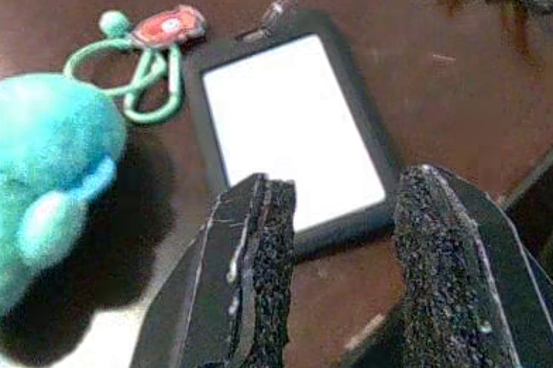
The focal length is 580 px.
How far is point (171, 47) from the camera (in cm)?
24.6
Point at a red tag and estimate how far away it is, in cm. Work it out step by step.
Pixel: (179, 24)
Endpoints: (135, 40), (201, 16)
Size in pixels = sqrt((201 - 135)^2 + (40 - 16)^2) = 70 px
Actual size: about 3.0 cm
Depth = focal length * actual size / size in pixels = 580 * 3.0 / 70 = 24.9 cm
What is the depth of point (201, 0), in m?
0.263
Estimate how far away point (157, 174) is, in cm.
20.9
